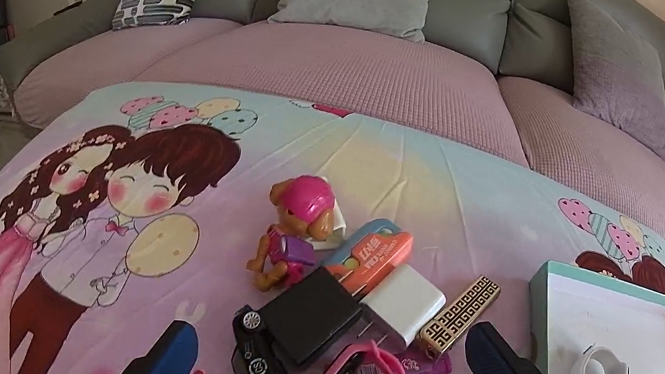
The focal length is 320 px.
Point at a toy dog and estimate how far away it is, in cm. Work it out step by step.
Position in the image: (303, 201)
Edges: (277, 284), (312, 176)
Span in the image = √((312 - 277)² + (284 - 176)²) = 114 px
Physical span ≈ 7.2 cm
Depth = focal length · physical span / span in the image = 320 · 7.2 / 114 = 20.2 cm
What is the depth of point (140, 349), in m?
0.173
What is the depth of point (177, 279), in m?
0.212
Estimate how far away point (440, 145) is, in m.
0.348
